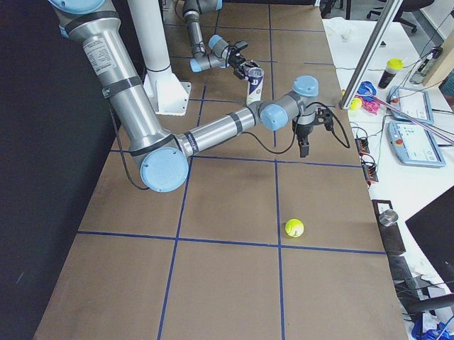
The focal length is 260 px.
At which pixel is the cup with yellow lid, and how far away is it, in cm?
(393, 65), 156.2 cm
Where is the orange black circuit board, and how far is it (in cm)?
(362, 143), 138.6 cm
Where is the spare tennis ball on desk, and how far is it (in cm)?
(355, 103), 154.9 cm
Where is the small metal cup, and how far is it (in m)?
(389, 217), 1.082 m
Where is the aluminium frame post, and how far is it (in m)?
(388, 11), 1.023 m
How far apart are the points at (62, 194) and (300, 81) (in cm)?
100.7
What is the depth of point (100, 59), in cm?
56.5
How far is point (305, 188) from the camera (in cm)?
115.4
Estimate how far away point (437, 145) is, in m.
1.389
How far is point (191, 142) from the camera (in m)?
0.809
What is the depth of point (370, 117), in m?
1.552
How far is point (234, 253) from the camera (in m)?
0.987
